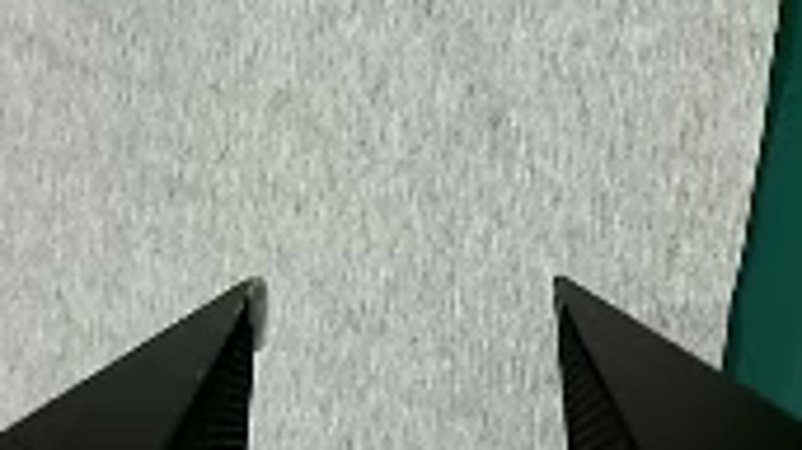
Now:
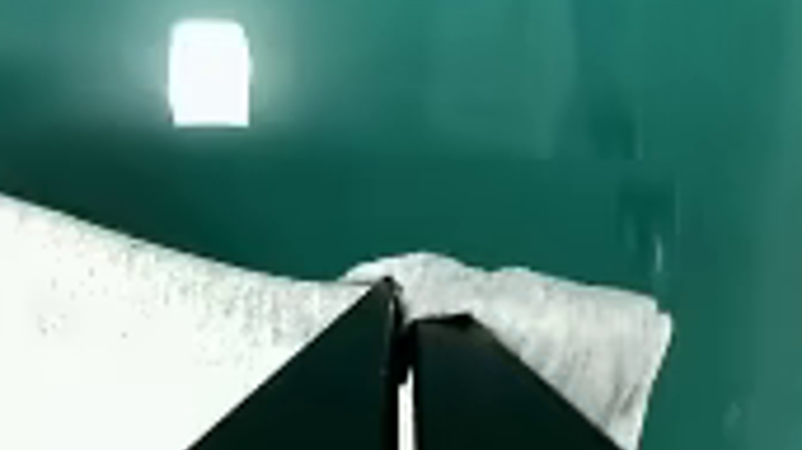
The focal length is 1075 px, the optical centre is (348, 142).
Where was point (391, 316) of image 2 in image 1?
on the gripper
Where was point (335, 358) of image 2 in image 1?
on the gripper
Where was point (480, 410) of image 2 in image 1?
on the gripper
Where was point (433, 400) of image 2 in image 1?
on the gripper
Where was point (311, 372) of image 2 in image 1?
on the gripper
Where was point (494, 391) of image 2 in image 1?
on the gripper
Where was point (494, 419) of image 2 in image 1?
on the gripper
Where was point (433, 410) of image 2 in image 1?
on the gripper
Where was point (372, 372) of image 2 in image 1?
on the gripper
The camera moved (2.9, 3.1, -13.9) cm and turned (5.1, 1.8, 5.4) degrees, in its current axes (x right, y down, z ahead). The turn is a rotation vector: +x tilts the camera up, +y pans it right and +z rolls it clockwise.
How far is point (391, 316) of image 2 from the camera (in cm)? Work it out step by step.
In image 1: it moves with the camera, so can't triangulate
Depth ~ 15.0 cm
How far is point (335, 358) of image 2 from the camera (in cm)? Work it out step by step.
In image 1: it moves with the camera, so can't triangulate
Depth ~ 13.3 cm
